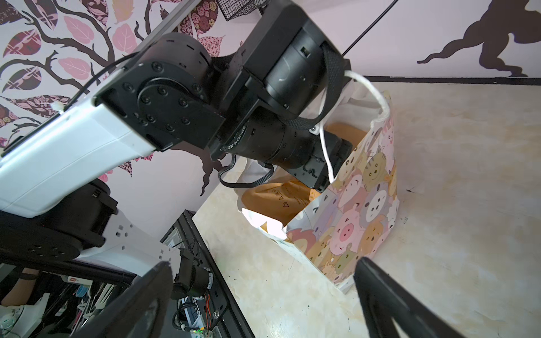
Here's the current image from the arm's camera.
From the camera's point of view, is pixel column 59, row 217 more than 16 inches away? True or false?
=> false
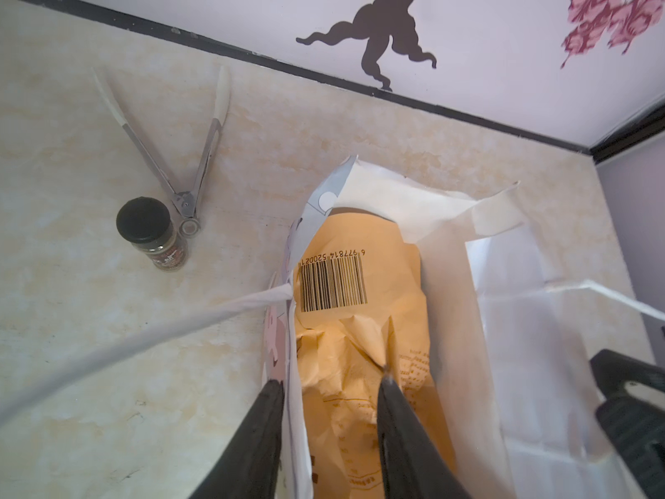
From the camera's point of view, is pixel column 228, row 346 more than 20 inches away? True or false?
=> false
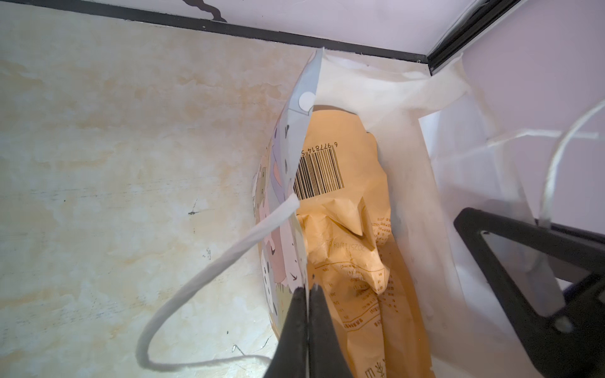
From the camera's point of view, is pixel column 556, row 84 more than 6 inches away? True or false?
=> true
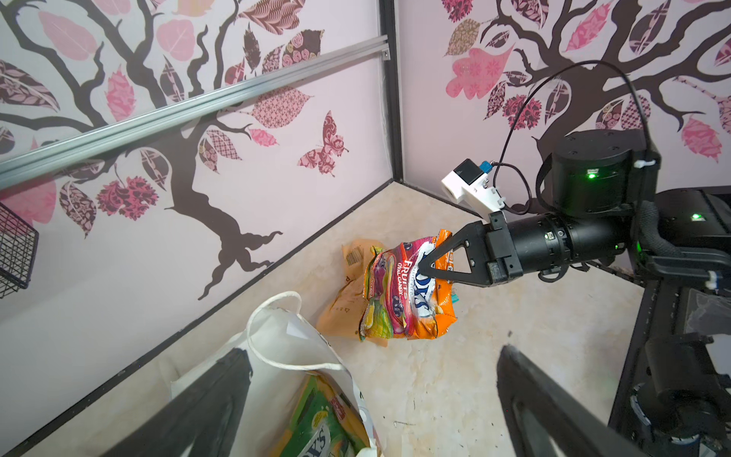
From the camera's point of view, is pixel column 191, row 203 more than 30 inches away? True or false?
=> false
